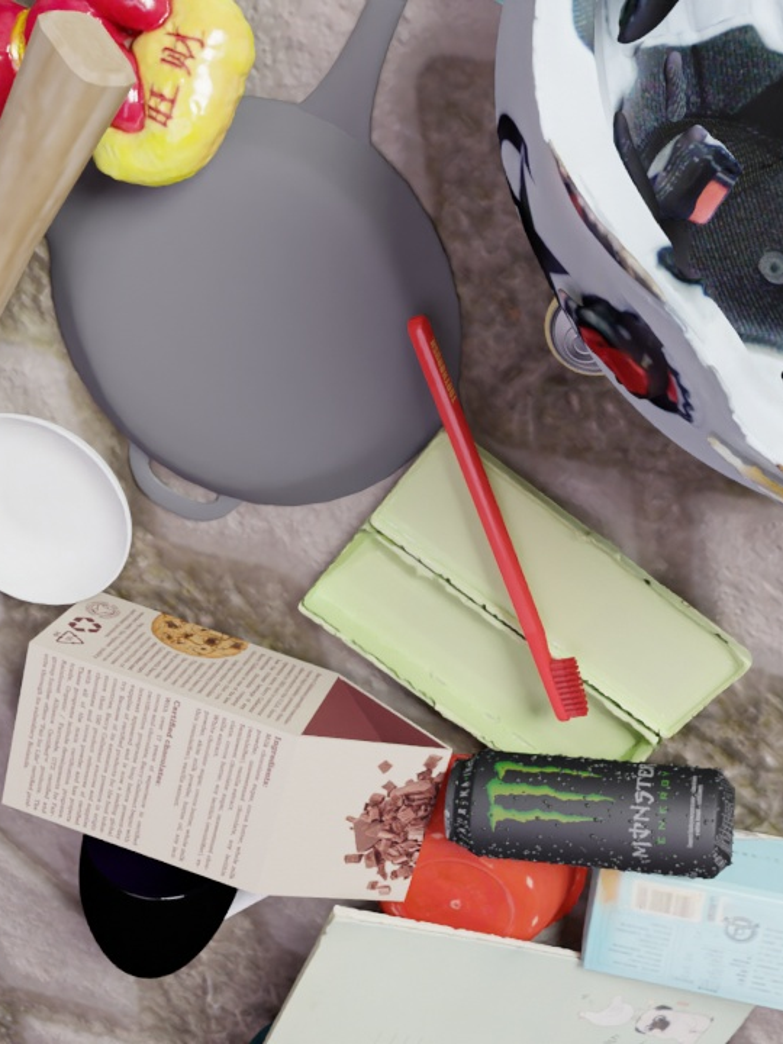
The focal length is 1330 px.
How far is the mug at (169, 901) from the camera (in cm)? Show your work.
Edges: (83, 838), (260, 900)
Real size ~ 10.4 cm
Apparent size = sqrt((260 - 83)**2 + (900 - 838)**2) = 188 px
Distance from the camera = focal length * real size / apparent size = 1330 * 10.4 / 188 = 73.6 cm
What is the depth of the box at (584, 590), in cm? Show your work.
Edges: (370, 515), (670, 738)
Real size ~ 18.2 cm
Apparent size = sqrt((670 - 370)**2 + (738 - 515)**2) = 374 px
Distance from the camera = focal length * real size / apparent size = 1330 * 18.2 / 374 = 64.7 cm
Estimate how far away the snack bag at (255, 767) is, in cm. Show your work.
Edges: (20, 687), (426, 829)
Real size ~ 21.9 cm
Apparent size = sqrt((426 - 20)**2 + (829 - 687)**2) = 430 px
Distance from the camera = focal length * real size / apparent size = 1330 * 21.9 / 430 = 67.7 cm
